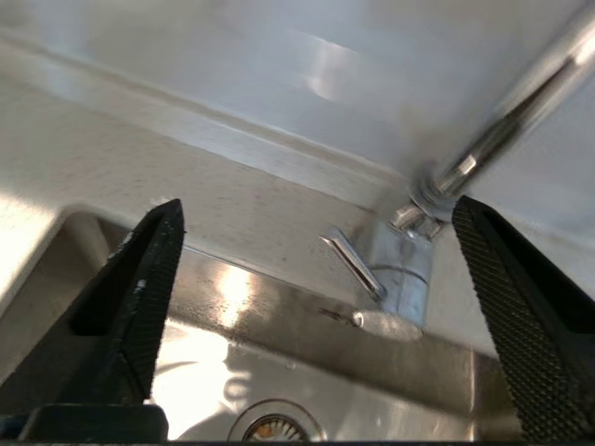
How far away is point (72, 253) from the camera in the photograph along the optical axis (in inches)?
14.01

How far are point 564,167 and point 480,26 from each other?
13.6 cm

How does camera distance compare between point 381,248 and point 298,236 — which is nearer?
point 381,248

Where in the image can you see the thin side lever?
(350,261)

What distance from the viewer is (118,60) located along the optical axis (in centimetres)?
32.7

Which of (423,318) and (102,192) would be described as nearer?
(423,318)

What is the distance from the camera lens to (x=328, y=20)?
25.6 cm

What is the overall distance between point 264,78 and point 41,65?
21.0 centimetres

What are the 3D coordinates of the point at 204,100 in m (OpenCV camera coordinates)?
(-0.079, -0.104, 0.339)

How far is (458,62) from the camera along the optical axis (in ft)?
0.84

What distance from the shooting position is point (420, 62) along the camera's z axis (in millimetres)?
264

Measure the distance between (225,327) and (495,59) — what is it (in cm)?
38.9

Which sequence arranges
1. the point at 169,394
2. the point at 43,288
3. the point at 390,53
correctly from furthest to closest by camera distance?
the point at 169,394 > the point at 43,288 > the point at 390,53

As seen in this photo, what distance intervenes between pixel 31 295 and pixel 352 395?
1.275ft

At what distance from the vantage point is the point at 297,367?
0.52 m

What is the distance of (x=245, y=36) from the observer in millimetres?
280

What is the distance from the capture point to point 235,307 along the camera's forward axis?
425 mm

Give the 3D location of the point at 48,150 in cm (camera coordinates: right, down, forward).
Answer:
(-22.5, -6.6, 35.7)
